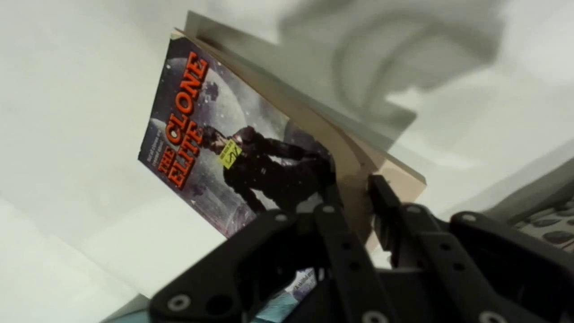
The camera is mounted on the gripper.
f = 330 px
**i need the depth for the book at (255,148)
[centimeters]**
17.8 centimeters

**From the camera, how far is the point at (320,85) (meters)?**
0.231 meters

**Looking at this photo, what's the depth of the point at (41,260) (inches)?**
14.0 inches

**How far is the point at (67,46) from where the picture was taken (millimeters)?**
225 millimeters

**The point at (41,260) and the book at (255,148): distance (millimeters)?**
326 millimeters

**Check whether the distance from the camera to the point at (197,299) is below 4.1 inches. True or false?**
True

